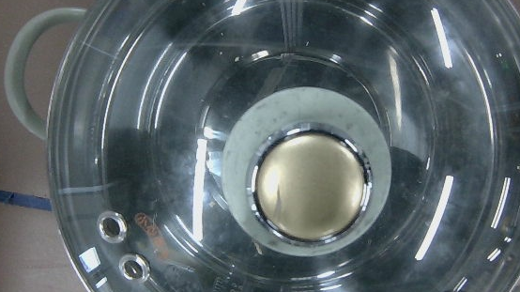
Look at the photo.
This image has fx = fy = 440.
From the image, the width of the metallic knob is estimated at 0.038 m.
